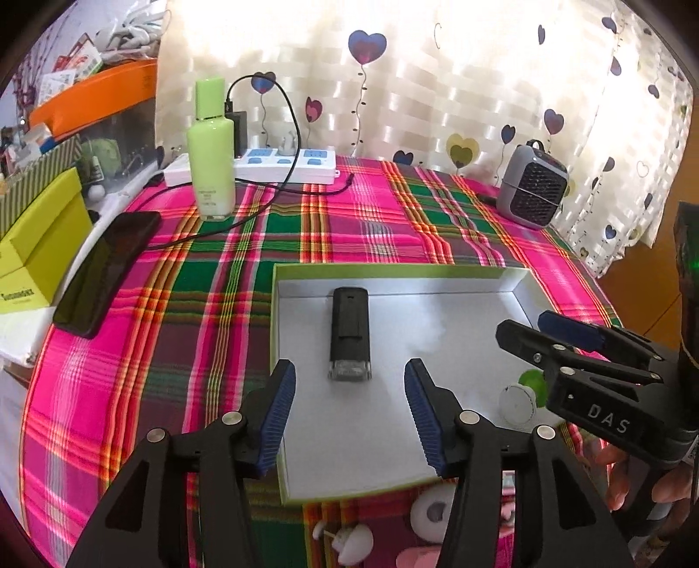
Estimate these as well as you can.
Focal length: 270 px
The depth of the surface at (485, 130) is 17 in.
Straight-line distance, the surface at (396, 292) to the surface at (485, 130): 18 in.
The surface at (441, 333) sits 8 in from the camera.
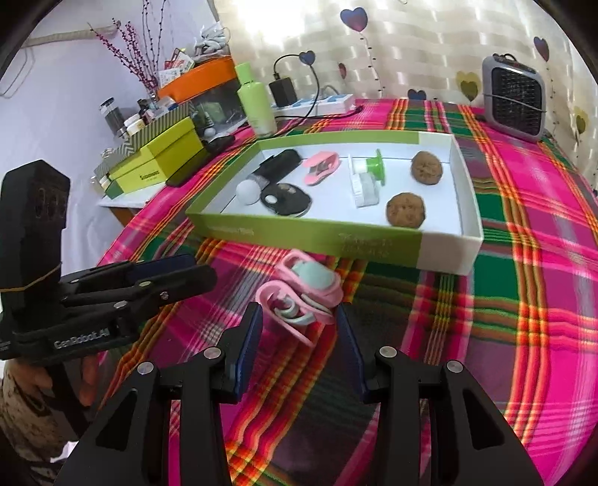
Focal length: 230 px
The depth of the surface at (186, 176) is 14 in.
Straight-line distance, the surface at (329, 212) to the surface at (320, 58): 20 in.
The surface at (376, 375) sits 3 in from the camera.
